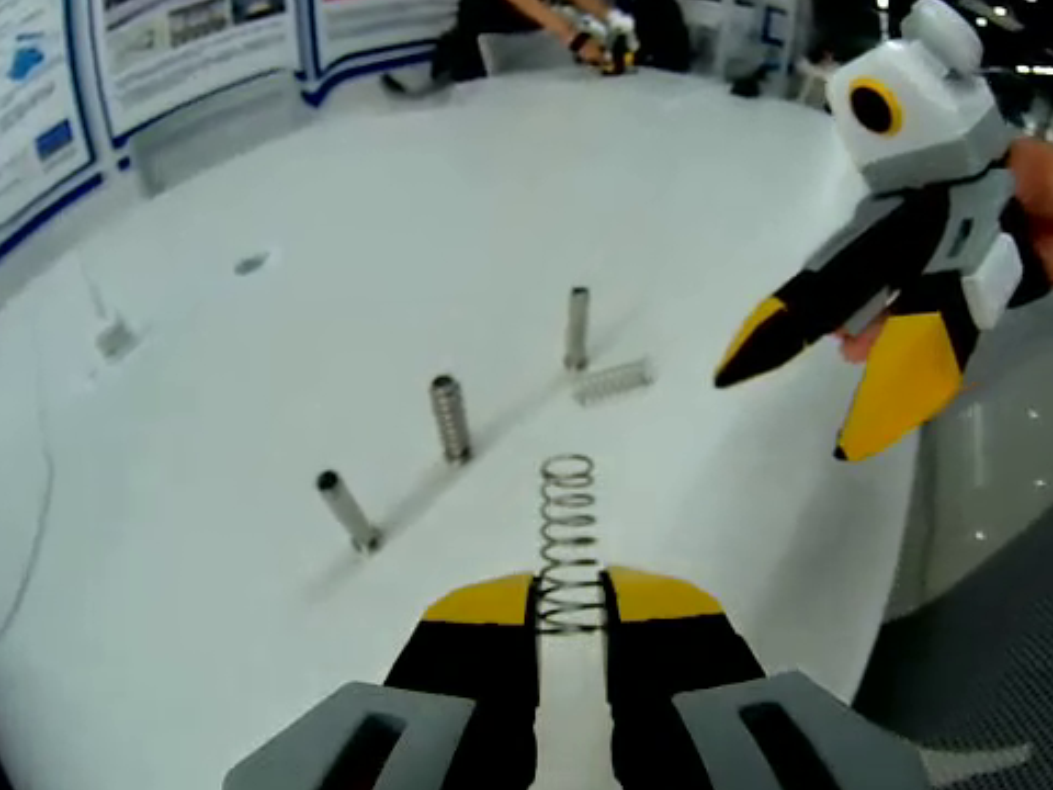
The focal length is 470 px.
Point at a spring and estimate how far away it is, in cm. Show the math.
Pixel: (602, 385)
Edges: (573, 394), (650, 369)
Span in pixels = sqrt((650 - 573)^2 + (394 - 369)^2) = 81 px
True span: about 5.3 cm
Depth = focal length * true span / span in pixels = 470 * 5.3 / 81 = 30.8 cm
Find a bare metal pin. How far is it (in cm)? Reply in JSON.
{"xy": [578, 325], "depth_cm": 28.2}
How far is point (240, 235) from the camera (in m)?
0.459
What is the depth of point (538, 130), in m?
0.729
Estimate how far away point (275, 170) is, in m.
0.640
